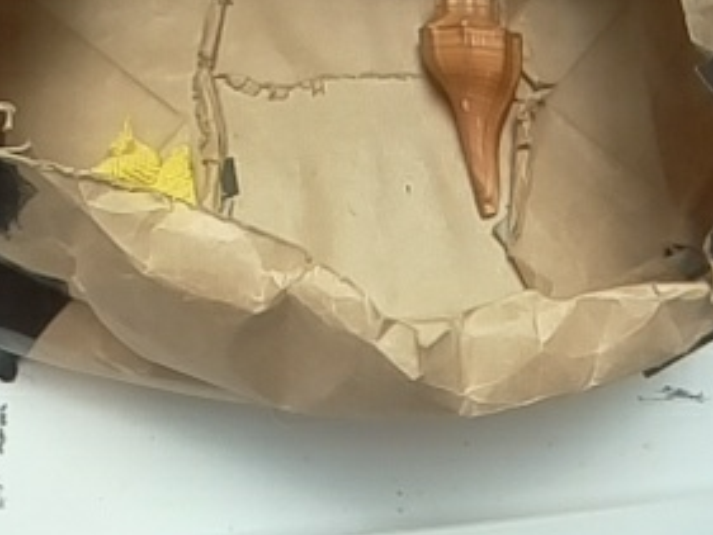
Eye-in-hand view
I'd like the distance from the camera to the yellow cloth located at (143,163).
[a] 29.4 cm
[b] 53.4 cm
a

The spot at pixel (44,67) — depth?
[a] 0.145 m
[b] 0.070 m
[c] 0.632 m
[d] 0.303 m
d

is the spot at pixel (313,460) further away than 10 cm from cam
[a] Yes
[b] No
a

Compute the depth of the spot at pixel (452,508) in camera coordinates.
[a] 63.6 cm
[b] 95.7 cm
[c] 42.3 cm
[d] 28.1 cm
d

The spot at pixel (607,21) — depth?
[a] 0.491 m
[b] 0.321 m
b

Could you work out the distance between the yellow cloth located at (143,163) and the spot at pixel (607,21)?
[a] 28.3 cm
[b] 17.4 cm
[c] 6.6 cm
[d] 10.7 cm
b

